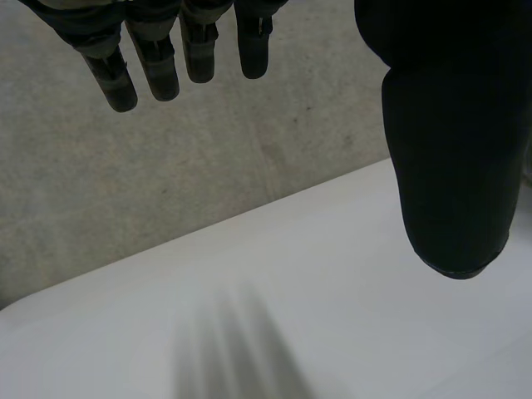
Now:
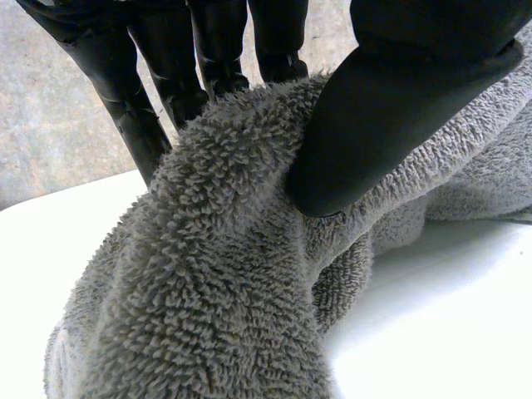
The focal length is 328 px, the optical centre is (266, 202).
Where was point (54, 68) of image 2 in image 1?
[60, 162]
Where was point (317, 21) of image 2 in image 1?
[309, 93]
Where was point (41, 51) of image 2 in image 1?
[49, 149]
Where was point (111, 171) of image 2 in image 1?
[117, 256]
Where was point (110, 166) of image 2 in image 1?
[115, 251]
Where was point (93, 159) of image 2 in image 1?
[98, 245]
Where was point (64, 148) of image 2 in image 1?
[69, 237]
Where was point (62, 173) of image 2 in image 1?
[67, 262]
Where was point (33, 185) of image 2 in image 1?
[38, 278]
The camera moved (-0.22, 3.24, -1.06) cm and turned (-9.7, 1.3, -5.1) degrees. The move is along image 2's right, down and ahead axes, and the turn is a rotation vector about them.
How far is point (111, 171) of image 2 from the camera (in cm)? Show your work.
Same point in image 1: (117, 256)
Lens distortion: small
With the camera's turn undone = (117, 256) rotated by (9.7, -1.3, 5.1) degrees = (108, 187)
Parallax in y = 187 - 171 = 16 px
Pixels from centre = 187 - 202 = -15 px
Depth = (focal length * move down - pixels from centre * move ahead) / parallax = (328 * 3.24 - (-15) * (-1.06)) / 16 = (1062.72 - 15.9) / 16 = 1046.82 / 16 = 65.4 cm
